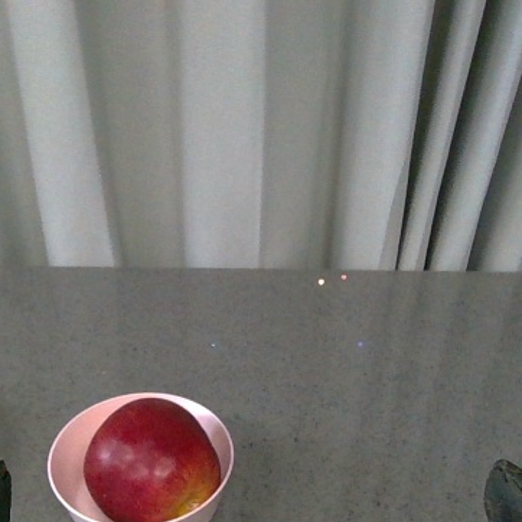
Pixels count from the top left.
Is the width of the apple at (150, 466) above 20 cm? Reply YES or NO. NO.
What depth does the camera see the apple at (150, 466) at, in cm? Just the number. 34.3
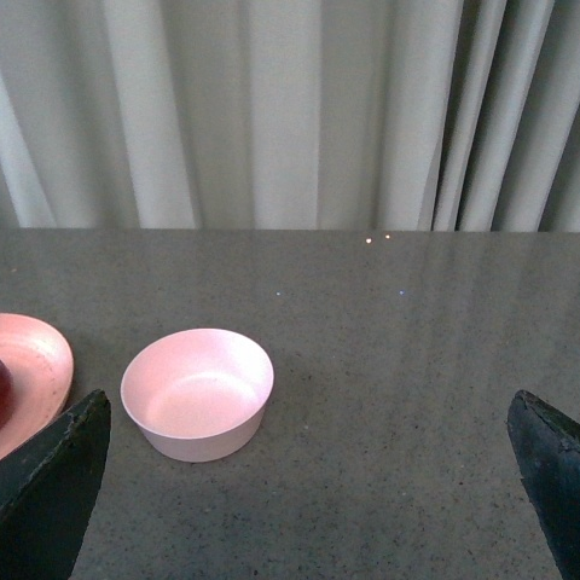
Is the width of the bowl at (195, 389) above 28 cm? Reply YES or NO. NO.
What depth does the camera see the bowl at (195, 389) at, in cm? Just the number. 43.2
